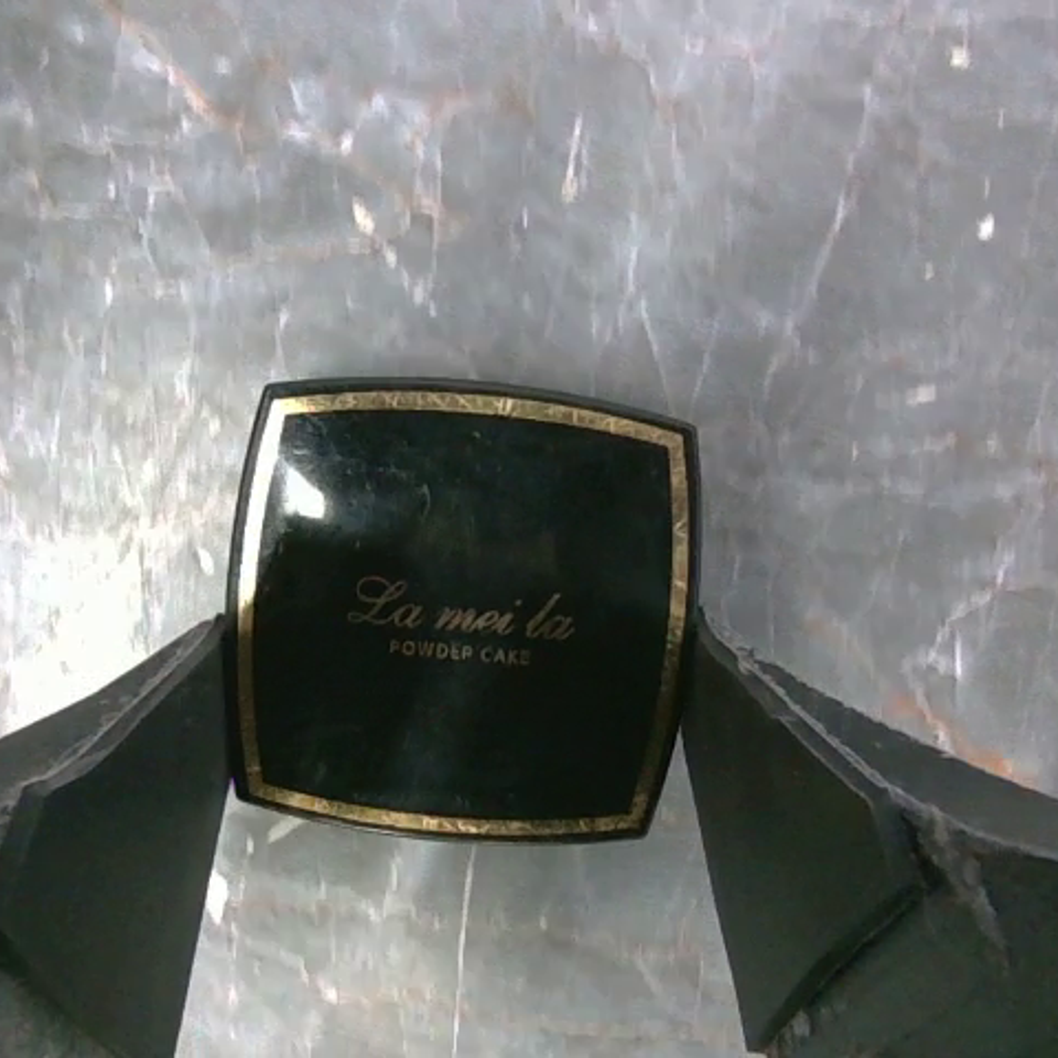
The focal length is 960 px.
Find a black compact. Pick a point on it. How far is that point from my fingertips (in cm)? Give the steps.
Where the fingertips would meet: at (458, 639), depth ≈ 15.0 cm
Black compact: at (463, 574), depth ≈ 13.2 cm
Ahead = object depth - fingertip depth = 13.2 - 15.0 = -1.8 cm
Right of the fingertips ≈ 0.1 cm
Down from the fingertips ≈ -1.1 cm
Total distance = sqrt(ahead^2 + right^2 + down^2) = sqrt((-1.8)^2 + 0.1^2 + (-1.1)^2) = 2.1 cm
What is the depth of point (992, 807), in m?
0.076
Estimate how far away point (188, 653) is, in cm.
12.6
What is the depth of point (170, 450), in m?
0.151
